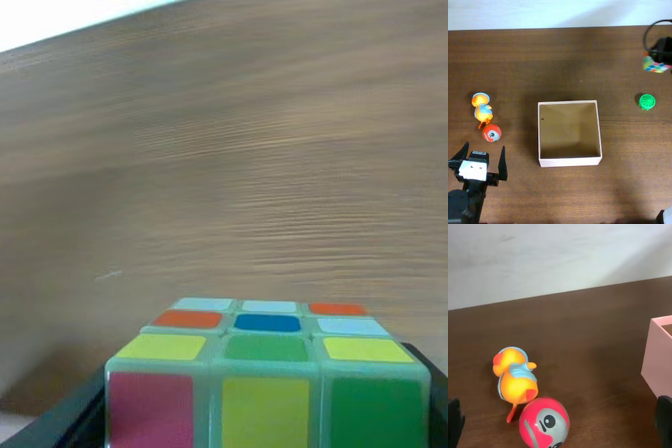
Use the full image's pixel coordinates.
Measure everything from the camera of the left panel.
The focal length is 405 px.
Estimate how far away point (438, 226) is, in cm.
26.8
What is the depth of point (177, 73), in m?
0.36
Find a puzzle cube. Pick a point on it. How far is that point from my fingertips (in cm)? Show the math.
Where the fingertips would meet: pixel (249, 370), depth ≈ 9.5 cm
Puzzle cube: pixel (266, 372), depth ≈ 6.8 cm
Forward = object depth - fingertip depth = 6.8 - 9.5 = -2.7 cm
Right of the fingertips ≈ 0.3 cm
Down from the fingertips ≈ -1.0 cm
Distance = √(forward² + right² + down²) = √((-2.7)² + 0.3² + (-1.0)²) = 2.9 cm
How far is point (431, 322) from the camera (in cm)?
26.2
